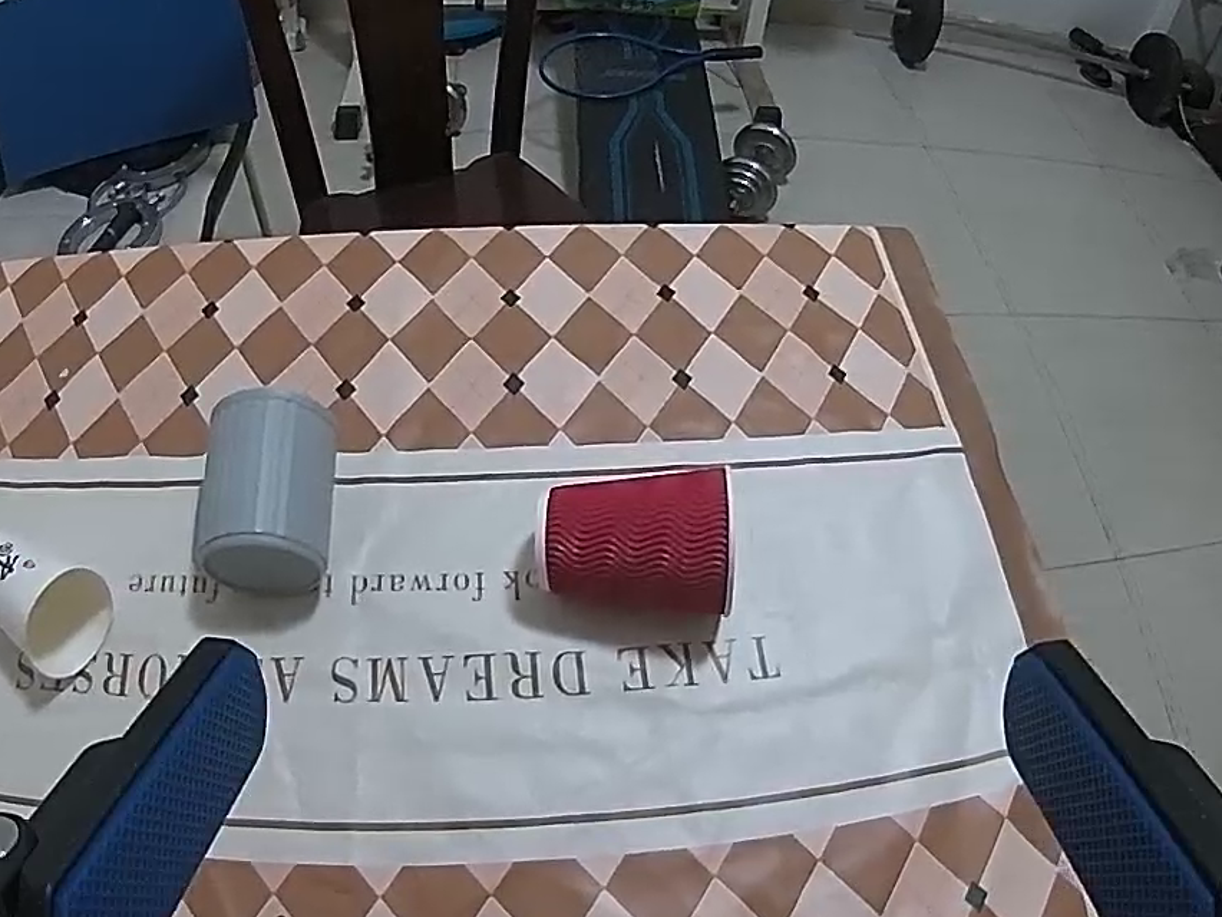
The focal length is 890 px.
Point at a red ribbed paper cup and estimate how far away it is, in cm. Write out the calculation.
Position in the image: (644, 543)
Opposite edges: (538, 540), (730, 540)
Size in pixels = 730 - 538 = 192 px
Physical size ≈ 11.1 cm
Distance from the camera = focal length × physical size / size in pixels = 890 × 11.1 / 192 = 51.5 cm
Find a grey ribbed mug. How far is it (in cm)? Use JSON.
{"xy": [263, 510], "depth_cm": 48.3}
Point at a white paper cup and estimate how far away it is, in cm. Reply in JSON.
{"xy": [55, 607], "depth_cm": 45.2}
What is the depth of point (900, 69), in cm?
246.7
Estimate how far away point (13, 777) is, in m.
0.42
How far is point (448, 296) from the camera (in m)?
0.69
